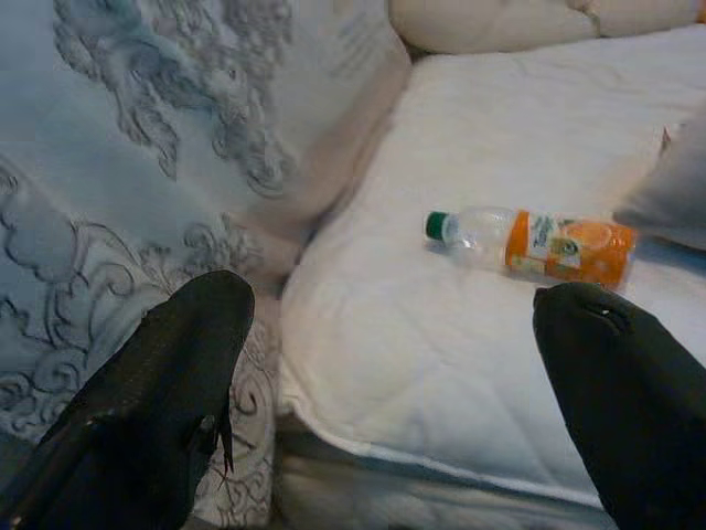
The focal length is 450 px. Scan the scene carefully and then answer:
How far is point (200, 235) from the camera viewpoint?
1.142ft

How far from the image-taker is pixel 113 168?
28.6cm

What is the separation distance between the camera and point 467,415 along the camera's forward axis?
337 mm

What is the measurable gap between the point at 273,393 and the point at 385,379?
3.53 inches

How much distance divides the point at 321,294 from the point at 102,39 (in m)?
0.265

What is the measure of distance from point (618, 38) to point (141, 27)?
1107 millimetres

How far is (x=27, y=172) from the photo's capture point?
9.34 inches

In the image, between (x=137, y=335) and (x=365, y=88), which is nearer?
(x=137, y=335)

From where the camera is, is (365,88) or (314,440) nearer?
(314,440)

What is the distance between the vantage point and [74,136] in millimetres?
266

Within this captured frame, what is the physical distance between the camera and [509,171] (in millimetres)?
589

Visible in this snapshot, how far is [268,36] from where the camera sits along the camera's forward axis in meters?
0.497

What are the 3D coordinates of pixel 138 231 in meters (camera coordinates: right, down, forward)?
(-0.139, -0.023, 0.297)

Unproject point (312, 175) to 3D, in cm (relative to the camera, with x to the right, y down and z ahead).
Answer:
(-4.8, -10.9, 54.3)

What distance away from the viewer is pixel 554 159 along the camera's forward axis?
60.2 centimetres

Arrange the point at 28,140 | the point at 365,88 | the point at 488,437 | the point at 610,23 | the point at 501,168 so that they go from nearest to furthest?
the point at 28,140
the point at 488,437
the point at 501,168
the point at 365,88
the point at 610,23

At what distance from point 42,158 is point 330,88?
1.516 feet

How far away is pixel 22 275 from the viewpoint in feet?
0.712

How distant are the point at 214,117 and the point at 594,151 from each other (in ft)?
1.614

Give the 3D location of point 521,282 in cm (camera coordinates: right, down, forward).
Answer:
(15.1, 1.3, 40.9)

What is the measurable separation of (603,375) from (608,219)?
459 mm

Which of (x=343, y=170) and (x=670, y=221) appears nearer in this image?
(x=670, y=221)

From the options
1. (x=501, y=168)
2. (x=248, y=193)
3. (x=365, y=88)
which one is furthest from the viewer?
(x=365, y=88)
